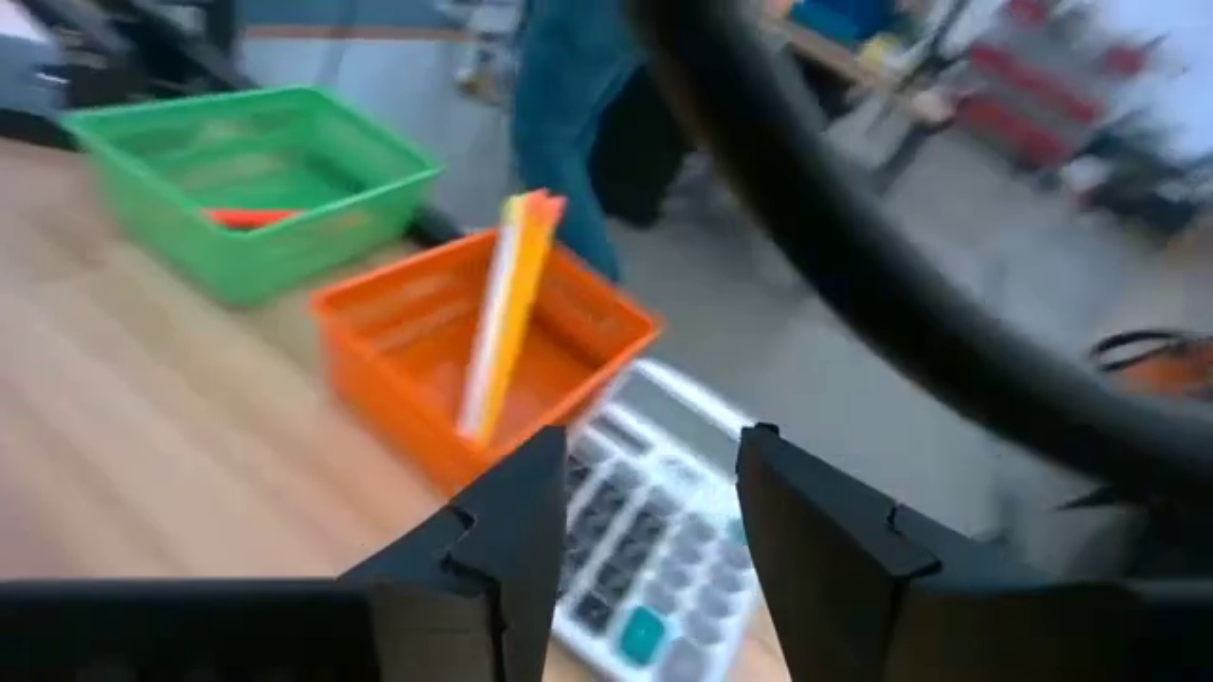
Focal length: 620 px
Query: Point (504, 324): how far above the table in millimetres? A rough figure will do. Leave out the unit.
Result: 47
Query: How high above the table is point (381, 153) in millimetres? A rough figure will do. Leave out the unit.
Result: 50
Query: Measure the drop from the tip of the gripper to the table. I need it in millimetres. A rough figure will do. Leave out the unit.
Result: 174
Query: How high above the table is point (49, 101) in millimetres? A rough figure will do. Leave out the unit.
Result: 15
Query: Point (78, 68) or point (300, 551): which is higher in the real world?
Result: point (78, 68)
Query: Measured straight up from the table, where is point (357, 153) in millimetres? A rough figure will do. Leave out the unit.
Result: 40
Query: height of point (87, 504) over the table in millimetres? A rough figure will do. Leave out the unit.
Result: 0
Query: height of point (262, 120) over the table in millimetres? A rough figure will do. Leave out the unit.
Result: 44
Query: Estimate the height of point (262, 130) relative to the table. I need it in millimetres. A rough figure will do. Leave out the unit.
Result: 38
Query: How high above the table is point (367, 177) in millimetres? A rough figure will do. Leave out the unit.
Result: 30
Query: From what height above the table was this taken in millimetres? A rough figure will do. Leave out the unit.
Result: 245
